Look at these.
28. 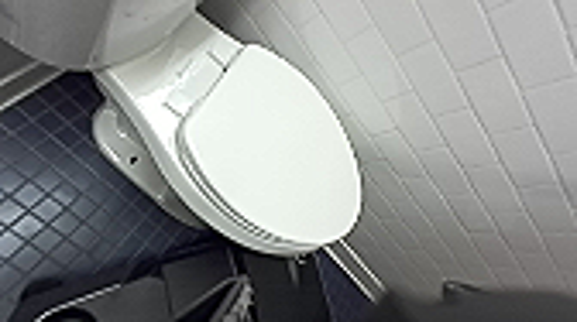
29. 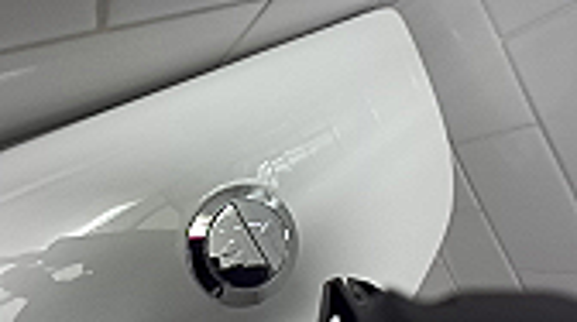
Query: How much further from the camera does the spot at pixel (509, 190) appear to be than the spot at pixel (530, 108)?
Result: 0.042 m
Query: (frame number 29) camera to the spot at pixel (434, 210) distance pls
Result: 0.234 m
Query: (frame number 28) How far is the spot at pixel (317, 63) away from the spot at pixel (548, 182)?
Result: 0.527 m
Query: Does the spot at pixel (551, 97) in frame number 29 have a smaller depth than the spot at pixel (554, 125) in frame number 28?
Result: yep
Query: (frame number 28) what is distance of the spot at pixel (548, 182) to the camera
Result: 0.608 m
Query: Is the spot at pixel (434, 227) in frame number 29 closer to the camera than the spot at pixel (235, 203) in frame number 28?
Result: yep
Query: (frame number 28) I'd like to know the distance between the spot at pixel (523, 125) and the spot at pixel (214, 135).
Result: 0.551 m
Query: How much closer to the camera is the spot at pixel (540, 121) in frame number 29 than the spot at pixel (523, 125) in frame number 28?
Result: 0.304 m
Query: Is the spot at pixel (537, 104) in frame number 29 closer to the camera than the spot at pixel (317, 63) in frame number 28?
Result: yep
